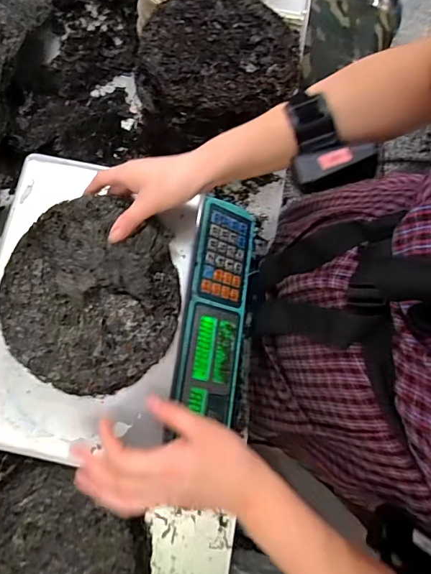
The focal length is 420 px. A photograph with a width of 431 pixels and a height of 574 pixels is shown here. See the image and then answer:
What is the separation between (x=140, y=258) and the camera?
0.45 metres

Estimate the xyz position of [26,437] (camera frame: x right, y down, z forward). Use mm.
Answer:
(-199, 151, 450)

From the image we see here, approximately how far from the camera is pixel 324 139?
385mm

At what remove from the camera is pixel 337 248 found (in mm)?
429

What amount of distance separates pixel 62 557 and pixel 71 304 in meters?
0.28

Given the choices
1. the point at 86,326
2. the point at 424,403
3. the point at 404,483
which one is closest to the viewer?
the point at 424,403

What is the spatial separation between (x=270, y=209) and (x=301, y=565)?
47.3cm

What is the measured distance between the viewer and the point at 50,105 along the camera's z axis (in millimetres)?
604

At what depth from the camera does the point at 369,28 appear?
996mm

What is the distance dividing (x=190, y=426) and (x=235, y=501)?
61 millimetres

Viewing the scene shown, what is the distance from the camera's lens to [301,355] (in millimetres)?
461

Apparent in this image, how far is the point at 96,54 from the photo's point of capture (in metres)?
0.66

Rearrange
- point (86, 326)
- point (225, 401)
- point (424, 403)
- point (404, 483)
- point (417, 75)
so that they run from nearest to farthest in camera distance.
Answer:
point (424, 403) → point (417, 75) → point (404, 483) → point (86, 326) → point (225, 401)

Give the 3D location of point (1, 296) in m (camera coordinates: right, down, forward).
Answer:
(-0.236, 0.010, 0.439)

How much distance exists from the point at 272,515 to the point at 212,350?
0.20 metres

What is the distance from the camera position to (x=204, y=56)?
507 mm

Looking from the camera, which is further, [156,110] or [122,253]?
[156,110]

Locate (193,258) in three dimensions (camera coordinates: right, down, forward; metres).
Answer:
(-0.030, -0.039, 0.517)

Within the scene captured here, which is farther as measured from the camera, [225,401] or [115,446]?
[225,401]

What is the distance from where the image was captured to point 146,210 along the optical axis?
0.41 m

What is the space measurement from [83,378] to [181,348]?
0.12 metres

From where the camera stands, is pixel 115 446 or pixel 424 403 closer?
pixel 424 403

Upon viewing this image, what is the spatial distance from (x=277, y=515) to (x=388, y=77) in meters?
0.37
